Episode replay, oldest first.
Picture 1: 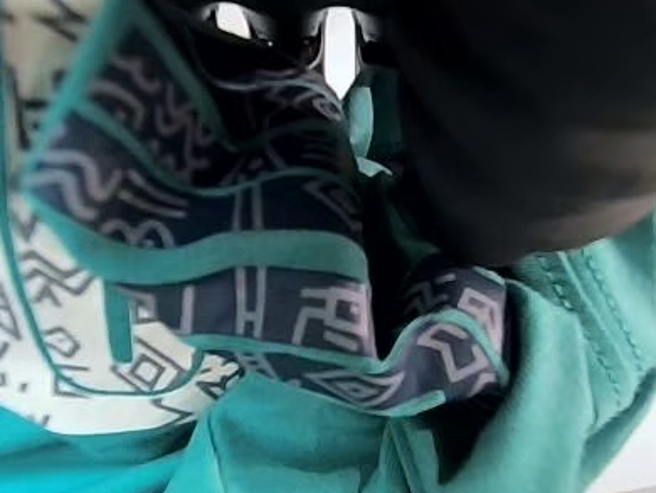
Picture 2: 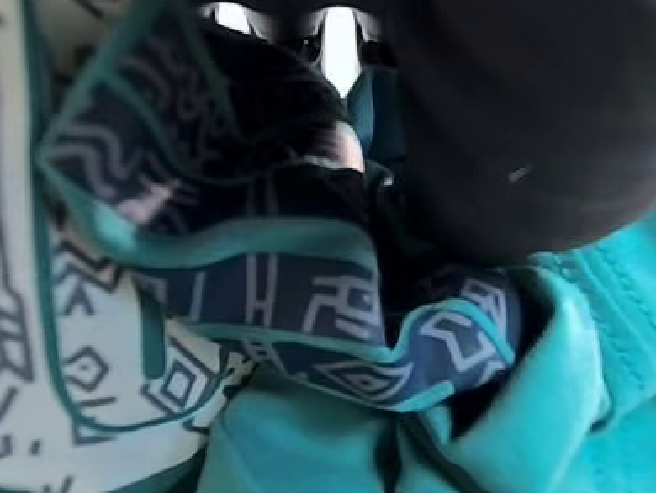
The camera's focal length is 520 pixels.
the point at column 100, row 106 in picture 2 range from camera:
7.8 centimeters
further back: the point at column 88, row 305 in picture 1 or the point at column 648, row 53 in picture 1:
the point at column 88, row 305 in picture 1
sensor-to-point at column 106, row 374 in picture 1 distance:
8.7 centimeters
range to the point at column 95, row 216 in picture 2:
7.8 centimeters
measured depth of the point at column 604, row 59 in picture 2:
6.4 centimeters
